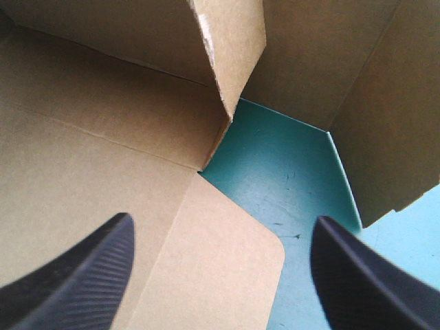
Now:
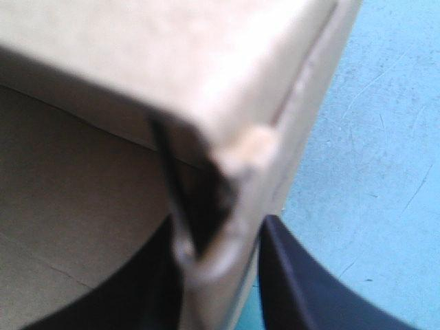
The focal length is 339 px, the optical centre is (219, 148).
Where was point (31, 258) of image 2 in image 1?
[56, 133]
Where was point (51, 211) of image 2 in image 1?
[65, 107]
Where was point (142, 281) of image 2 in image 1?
on the gripper
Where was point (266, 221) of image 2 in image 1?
on the gripper
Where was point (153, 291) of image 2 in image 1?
on the gripper
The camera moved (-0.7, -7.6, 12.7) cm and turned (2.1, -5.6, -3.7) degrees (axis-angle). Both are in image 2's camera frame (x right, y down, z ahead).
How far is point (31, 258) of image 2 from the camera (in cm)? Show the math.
Same point in image 1: (56, 133)
Lens distortion: small
Without the rotation = (56, 133) rotated by (-2.1, 5.6, 3.7) degrees = (96, 137)
Disparity in y = 137 - 258 = -121 px
Pixels from centre = 137 - 148 = -11 px
Depth = (focal length × move down - pixels from centre × move ahead) / disparity = (339 × (-7.6) - (-11) × 12.7) / (-121) = (-2576.4 - (-139.7)) / (-121) = -2436.7 / (-121) = 20.1 cm
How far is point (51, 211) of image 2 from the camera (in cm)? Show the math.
Same point in image 1: (65, 107)
Lens distortion: small
Without the rotation = (65, 107) rotated by (-2.1, 5.6, 3.7) degrees = (106, 112)
Disparity in y = 112 - 211 = -99 px
Pixels from centre = 112 - 148 = -36 px
Depth = (focal length × move down - pixels from centre × move ahead) / disparity = (339 × (-7.6) - (-36) × 12.7) / (-99) = (-2576.4 - (-457.2)) / (-99) = -2119.2 / (-99) = 21.4 cm
